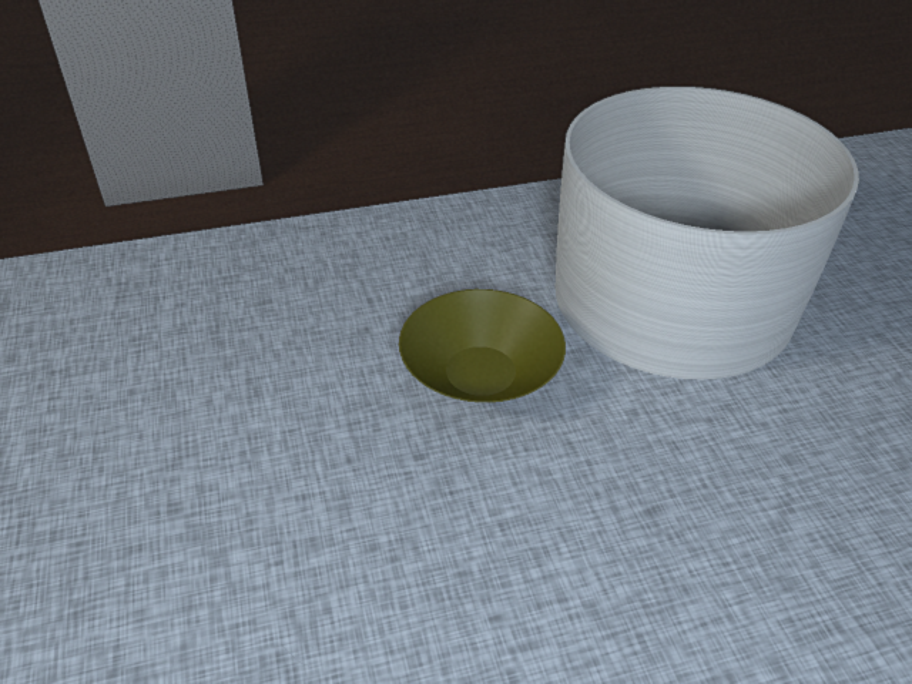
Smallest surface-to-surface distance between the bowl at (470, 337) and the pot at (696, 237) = 3.2 centimetres
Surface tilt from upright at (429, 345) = 49 deg
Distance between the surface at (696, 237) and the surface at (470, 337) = 23.4 centimetres
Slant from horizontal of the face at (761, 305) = 88 deg
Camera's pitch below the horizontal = 43 deg
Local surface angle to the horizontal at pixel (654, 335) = 87 deg
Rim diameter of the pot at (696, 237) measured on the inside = 24.5 centimetres
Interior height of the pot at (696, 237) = 16.3 centimetres
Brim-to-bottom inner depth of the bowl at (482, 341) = 3.6 centimetres
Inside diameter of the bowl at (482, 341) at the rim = 14.5 centimetres
